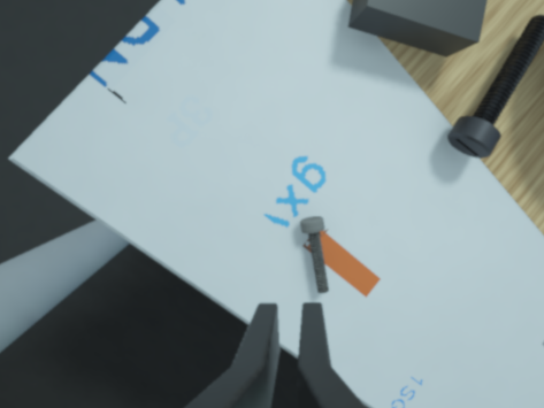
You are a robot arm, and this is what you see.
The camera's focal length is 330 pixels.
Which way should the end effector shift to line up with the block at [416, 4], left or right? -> right
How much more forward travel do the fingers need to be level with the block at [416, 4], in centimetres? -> roughly 5.6 centimetres
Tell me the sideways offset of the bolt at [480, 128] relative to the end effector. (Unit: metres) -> 0.087 metres to the right
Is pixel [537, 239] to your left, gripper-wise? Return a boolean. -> false
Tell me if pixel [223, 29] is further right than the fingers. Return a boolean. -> false
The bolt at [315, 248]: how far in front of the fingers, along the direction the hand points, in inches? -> roughly 1.9 inches
